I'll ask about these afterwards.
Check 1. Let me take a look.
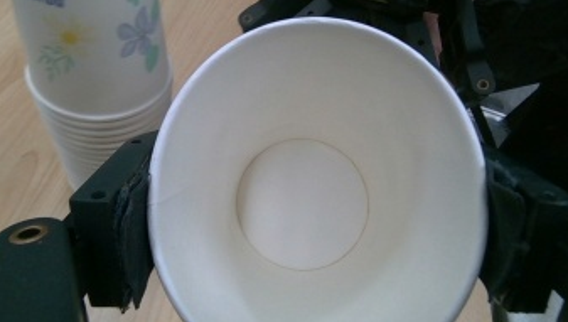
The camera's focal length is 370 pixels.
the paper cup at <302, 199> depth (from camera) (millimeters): 116
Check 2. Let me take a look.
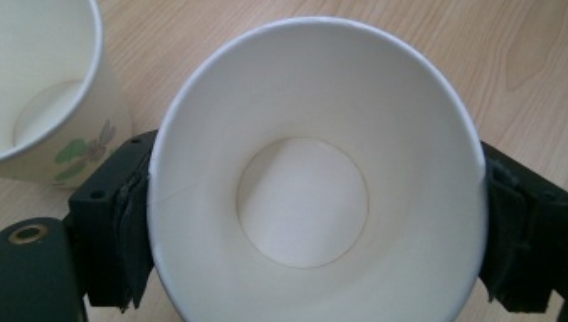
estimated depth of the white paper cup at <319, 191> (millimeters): 132
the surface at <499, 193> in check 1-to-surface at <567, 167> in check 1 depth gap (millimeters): 288
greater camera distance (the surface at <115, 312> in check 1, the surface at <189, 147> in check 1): surface at <115, 312> in check 1
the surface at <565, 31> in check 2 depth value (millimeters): 234
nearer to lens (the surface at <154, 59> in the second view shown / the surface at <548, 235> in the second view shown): surface at <548, 235> in the second view shown
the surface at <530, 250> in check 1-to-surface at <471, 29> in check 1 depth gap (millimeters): 100
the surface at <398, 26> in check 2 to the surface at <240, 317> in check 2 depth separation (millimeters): 132
